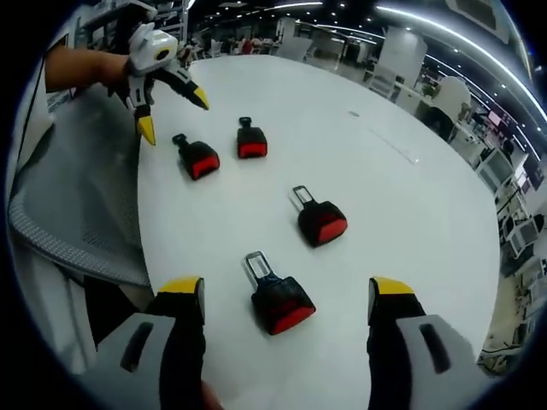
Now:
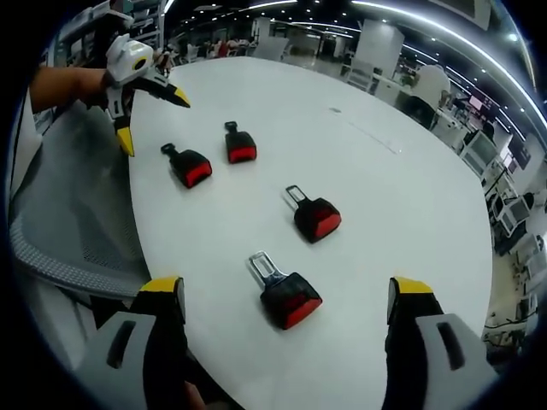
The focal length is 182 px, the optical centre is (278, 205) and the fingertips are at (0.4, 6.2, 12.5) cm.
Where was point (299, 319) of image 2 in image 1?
[289, 326]
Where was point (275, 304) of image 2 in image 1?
[265, 307]
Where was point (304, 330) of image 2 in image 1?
[294, 337]
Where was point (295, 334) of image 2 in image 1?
[283, 340]
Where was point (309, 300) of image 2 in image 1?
[302, 307]
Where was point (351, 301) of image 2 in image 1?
[348, 312]
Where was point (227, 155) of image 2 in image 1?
[237, 149]
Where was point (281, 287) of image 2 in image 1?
[274, 290]
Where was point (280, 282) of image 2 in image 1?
[274, 285]
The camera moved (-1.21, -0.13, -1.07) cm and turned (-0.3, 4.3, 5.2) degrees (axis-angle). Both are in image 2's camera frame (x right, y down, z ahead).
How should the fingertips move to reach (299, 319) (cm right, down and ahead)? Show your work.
Match in image 1: (289, 326)
Lens distortion: significant, but it mostly cancels in the depth
With the camera's turn undone = (289, 326) rotated by (0.3, -4.3, -5.2) degrees = (286, 323)
Parallax in x = 286 - 299 = -13 px
Pixels from centre = 286 - 278 = 8 px
Depth = (focal length * move right - pixels from centre * move ahead) / parallax = (182 * (-1.21) - 8 * (-1.07)) / (-13) = (-220.22 - (-8.56)) / (-13) = -211.66 / (-13) = 16.3 cm
Right of the camera ≈ 2.3 cm
Down from the camera ≈ 12.1 cm
From the fingertips = (right, down, depth) - fingertips = (2.3, 12.1, 16.3) - (0.4, 6.2, 12.5) = (1.9, 5.9, 3.8) cm
Between the fingers? no
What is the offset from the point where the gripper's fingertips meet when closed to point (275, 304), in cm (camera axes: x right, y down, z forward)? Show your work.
Match in image 1: (265, 307)
Lens distortion: significant, but it mostly cancels in the depth
With the camera's turn undone = (265, 307) rotated by (0.3, -4.3, -5.2) degrees = (261, 308)
Parallax in x = 261 - 275 = -14 px
Pixels from centre = 261 - 278 = -17 px
Depth = (focal length * move right - pixels from centre * move ahead) / parallax = (182 * (-1.21) - (-17) * (-1.07)) / (-14) = (-220.22 - 18.19) / (-14) = -238.41 / (-14) = 17.0 cm
Right of the camera ≈ -0.3 cm
Down from the camera ≈ 10.4 cm
From the fingertips = (right, down, depth) - fingertips = (-0.3, 10.4, 17.0) - (0.4, 6.2, 12.5) = (-0.7, 4.2, 4.5) cm
Between the fingers? no
